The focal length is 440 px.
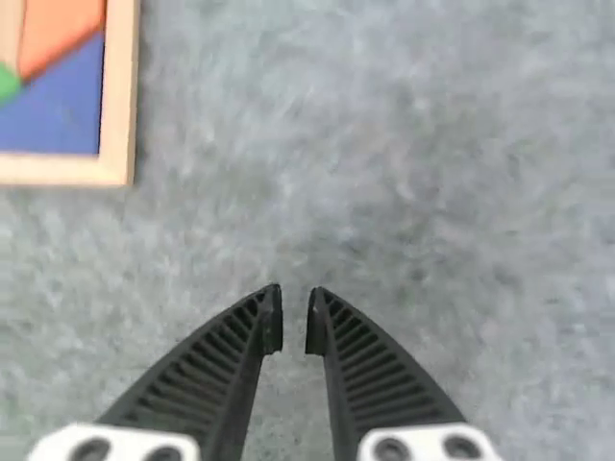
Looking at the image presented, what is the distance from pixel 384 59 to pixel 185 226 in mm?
111

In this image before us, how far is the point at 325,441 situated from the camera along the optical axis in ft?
0.530

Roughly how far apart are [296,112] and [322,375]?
10.5cm

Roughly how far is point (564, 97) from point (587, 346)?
0.111 m

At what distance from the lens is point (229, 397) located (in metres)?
0.087

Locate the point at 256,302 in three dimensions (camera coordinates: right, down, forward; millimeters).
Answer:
(-13, 21, 120)

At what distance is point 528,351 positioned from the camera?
0.180 metres

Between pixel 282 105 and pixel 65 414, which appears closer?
pixel 65 414

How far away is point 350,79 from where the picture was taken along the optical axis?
0.186m

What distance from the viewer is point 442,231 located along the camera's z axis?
18.2cm

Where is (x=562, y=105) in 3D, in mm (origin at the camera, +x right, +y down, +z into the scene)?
(119, -55, 201)

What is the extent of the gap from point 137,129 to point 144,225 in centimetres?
3.8

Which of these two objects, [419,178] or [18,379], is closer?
[18,379]

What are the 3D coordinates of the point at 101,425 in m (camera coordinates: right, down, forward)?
(-0.035, 0.035, 0.076)

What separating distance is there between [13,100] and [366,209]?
136 millimetres

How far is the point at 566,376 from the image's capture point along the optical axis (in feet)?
0.595

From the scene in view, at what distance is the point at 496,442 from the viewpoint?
6.80 inches

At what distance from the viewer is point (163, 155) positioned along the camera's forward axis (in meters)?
0.169

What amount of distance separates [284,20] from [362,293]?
0.389 feet

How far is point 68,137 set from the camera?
15.6 cm
